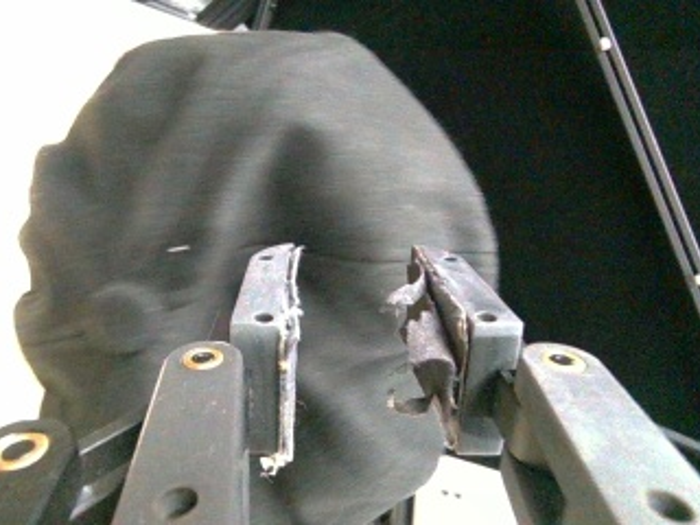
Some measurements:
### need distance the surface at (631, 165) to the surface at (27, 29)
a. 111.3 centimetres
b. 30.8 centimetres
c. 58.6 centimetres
a

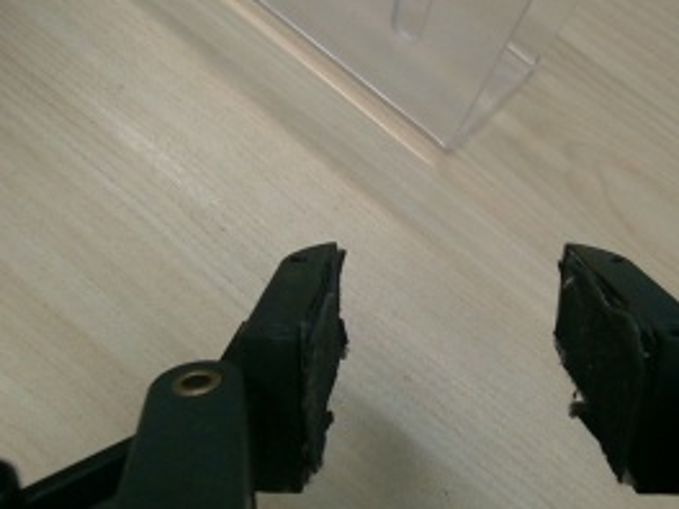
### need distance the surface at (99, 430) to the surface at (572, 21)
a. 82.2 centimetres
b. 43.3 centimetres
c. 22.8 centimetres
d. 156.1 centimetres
c

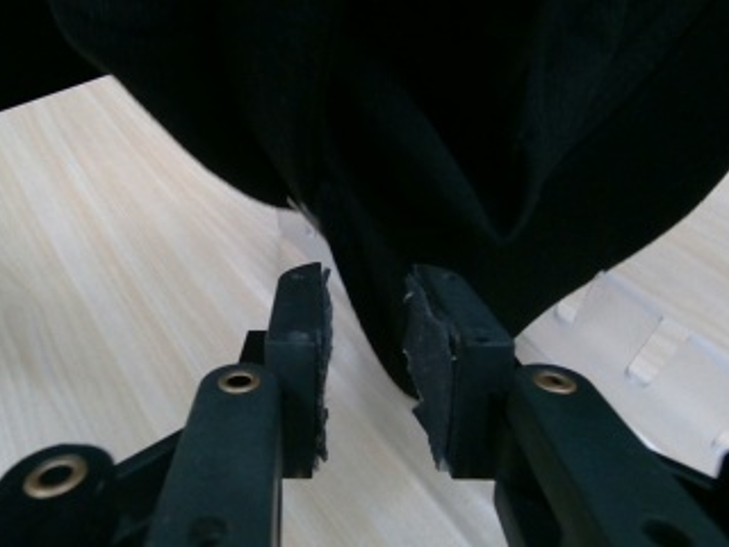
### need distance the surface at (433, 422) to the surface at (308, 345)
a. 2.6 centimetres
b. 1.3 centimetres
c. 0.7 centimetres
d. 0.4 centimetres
a

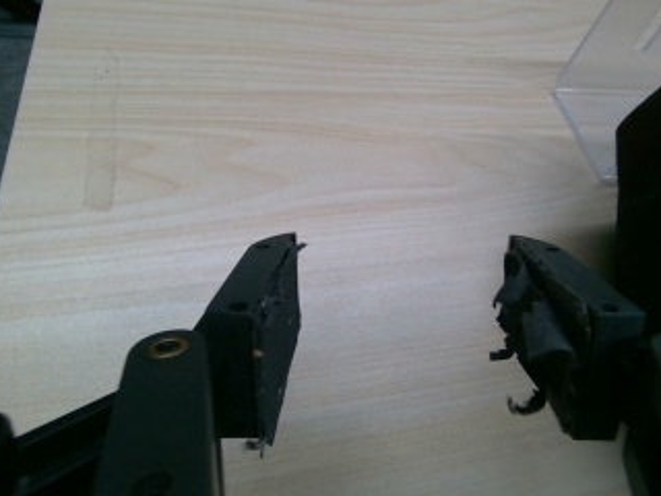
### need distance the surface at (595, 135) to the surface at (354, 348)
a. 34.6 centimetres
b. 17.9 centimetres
b

